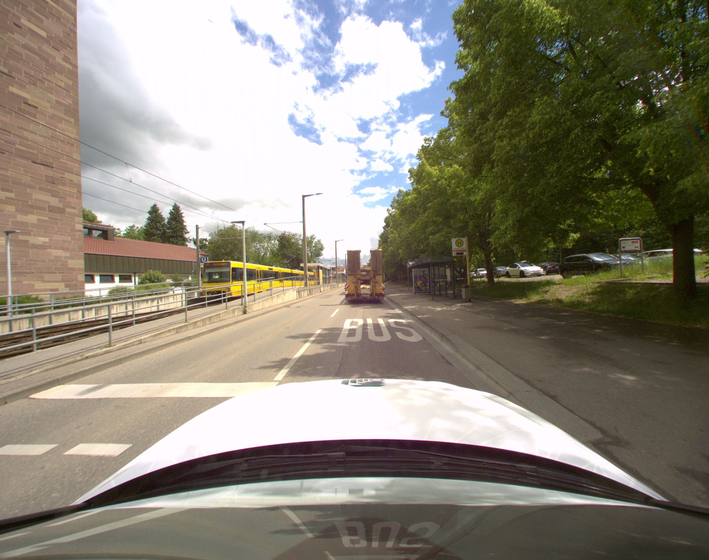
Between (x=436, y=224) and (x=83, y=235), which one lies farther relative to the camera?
(x=83, y=235)

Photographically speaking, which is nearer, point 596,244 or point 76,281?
point 76,281

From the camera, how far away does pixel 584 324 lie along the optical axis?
265 inches

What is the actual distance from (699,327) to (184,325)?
12599mm

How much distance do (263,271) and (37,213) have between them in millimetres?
16002

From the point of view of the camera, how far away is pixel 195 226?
25282 millimetres

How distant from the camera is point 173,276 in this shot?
27.0 m

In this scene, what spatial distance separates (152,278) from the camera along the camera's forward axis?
84.8ft

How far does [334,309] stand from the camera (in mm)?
13997

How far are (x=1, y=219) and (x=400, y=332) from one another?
84.1ft

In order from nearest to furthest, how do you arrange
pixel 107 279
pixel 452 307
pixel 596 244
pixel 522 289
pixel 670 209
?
pixel 670 209, pixel 452 307, pixel 522 289, pixel 107 279, pixel 596 244

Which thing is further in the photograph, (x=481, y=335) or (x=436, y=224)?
(x=436, y=224)

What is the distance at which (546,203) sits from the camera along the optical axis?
6.82 meters

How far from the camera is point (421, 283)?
22.3 meters

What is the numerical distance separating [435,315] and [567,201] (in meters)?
5.37

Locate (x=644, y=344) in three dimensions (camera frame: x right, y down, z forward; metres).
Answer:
(5.20, 1.18, 4.83)

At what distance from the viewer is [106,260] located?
2474cm

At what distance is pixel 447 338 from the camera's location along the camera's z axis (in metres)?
6.16

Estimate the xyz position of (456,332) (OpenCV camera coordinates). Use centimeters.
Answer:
(239, 132, 657)

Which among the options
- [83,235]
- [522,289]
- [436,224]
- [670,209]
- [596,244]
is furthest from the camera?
[596,244]

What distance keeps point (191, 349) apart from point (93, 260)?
26921 mm

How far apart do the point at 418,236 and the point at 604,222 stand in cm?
1052

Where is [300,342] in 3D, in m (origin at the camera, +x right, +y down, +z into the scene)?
(-1.49, 1.57, 6.65)
